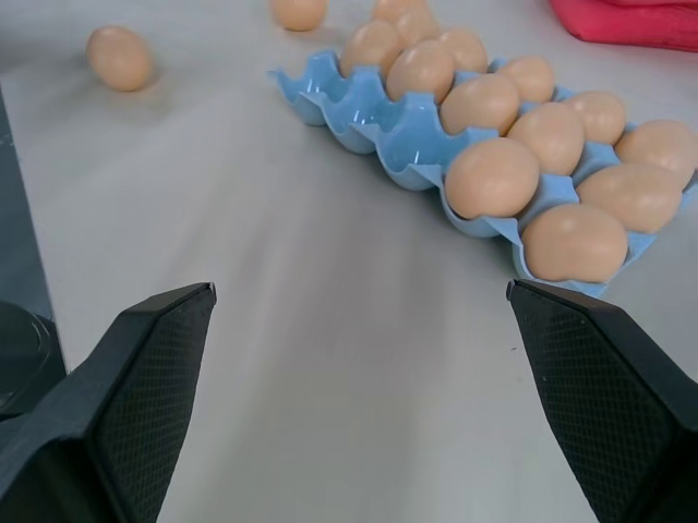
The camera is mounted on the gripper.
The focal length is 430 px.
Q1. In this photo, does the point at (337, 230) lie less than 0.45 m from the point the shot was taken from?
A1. Yes

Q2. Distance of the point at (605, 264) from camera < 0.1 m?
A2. No

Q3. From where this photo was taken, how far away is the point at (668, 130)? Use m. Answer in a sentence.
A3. The distance between the lens and the point at (668, 130) is 0.234 m.

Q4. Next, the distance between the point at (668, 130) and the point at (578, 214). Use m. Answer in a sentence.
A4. The distance of the point at (668, 130) from the point at (578, 214) is about 0.101 m.

